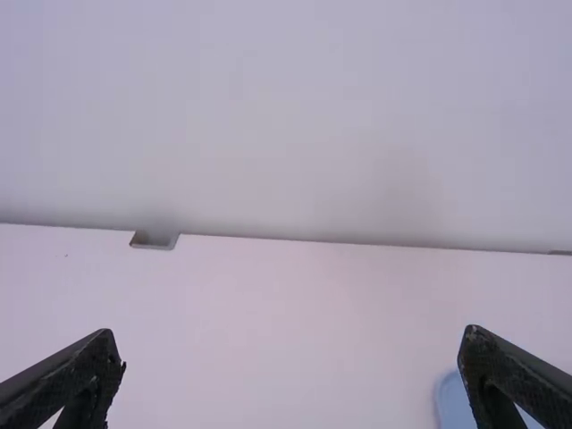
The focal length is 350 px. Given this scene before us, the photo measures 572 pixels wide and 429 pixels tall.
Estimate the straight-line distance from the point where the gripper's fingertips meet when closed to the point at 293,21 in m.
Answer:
0.312

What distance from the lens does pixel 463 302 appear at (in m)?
0.420

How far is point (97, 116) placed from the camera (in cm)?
41.0

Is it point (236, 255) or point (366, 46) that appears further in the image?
point (236, 255)

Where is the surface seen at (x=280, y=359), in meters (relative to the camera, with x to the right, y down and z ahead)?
(-0.007, 0.150, 0.371)

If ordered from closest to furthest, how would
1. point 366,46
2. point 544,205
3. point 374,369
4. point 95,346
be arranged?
point 95,346, point 366,46, point 374,369, point 544,205

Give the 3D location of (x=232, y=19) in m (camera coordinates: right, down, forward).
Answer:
(-0.050, -0.185, 0.323)

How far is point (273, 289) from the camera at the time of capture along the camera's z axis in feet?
1.433

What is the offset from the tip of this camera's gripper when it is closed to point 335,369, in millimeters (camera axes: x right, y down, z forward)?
(50, 122, 268)

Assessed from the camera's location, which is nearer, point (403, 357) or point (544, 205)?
point (403, 357)

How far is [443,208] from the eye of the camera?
0.458m

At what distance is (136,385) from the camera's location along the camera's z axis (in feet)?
1.151

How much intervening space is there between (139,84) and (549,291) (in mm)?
542

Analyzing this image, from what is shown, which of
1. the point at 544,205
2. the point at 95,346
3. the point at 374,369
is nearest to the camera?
the point at 95,346

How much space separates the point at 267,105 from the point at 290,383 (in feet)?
0.957

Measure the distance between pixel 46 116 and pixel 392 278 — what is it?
46.9cm

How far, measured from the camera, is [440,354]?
373 millimetres

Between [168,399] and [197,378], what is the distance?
0.032m

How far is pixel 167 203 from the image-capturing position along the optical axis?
496mm

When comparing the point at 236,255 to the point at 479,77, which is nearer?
the point at 479,77

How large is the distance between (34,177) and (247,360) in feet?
1.280

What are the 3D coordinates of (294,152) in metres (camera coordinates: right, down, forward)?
(0.009, -0.079, 0.419)

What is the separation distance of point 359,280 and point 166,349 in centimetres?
24.1

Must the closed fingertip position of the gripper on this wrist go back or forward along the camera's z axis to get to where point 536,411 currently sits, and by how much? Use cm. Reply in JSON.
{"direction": "back", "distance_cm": 2.9}

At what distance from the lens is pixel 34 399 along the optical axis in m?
0.065

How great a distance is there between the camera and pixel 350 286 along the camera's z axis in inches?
17.27

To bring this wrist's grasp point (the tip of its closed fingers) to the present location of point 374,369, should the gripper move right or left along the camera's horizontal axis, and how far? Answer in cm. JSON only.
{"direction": "right", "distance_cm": 9.0}
